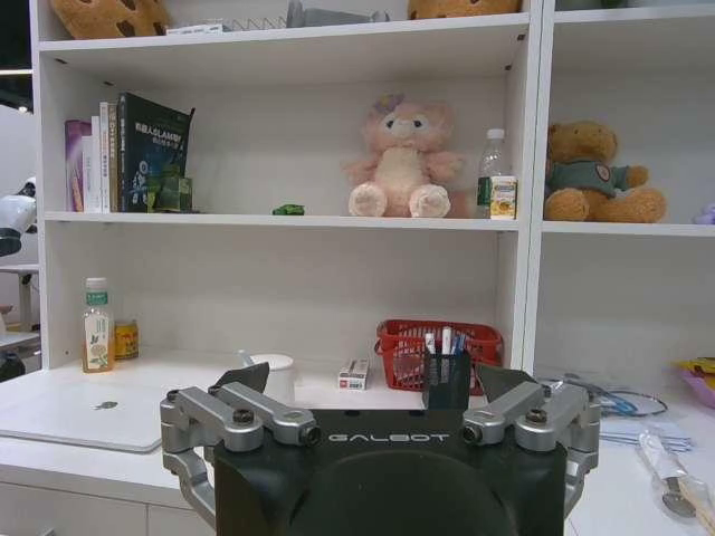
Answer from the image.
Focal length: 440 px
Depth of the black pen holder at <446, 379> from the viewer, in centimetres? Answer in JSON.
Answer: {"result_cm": 76.6}
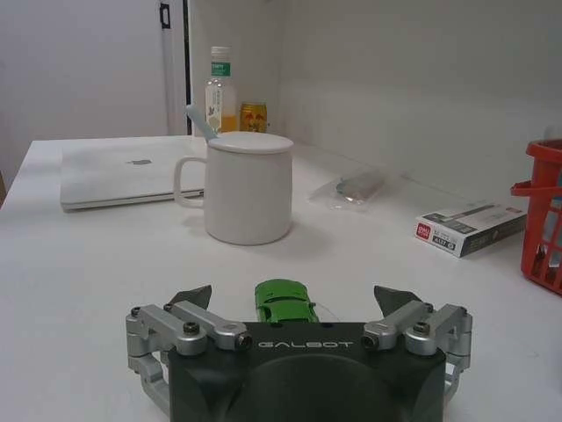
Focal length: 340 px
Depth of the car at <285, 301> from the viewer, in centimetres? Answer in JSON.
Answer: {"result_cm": 21.8}
